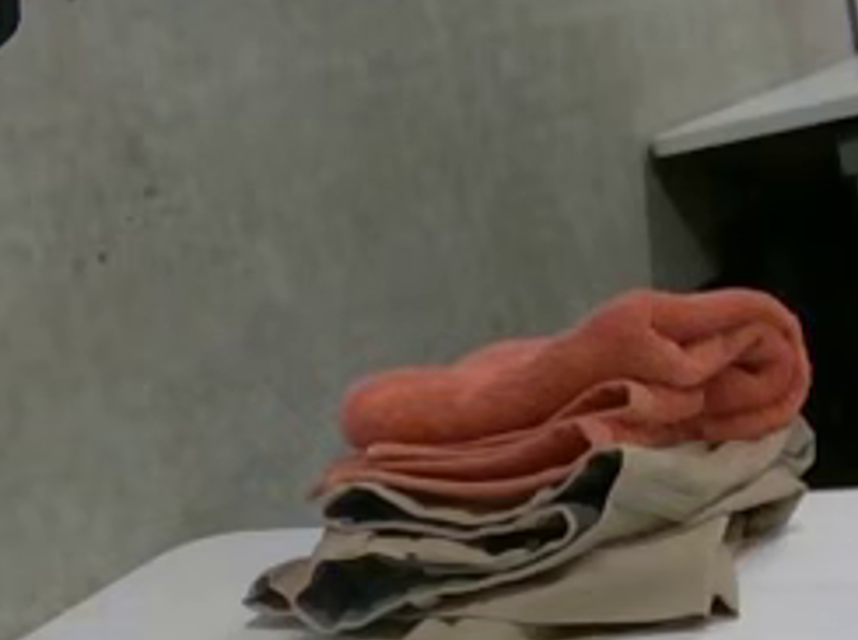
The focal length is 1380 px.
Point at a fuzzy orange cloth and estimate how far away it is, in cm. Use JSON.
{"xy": [488, 424], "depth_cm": 67.5}
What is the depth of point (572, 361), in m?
0.640
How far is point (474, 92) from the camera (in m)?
1.391
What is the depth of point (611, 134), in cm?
166.1
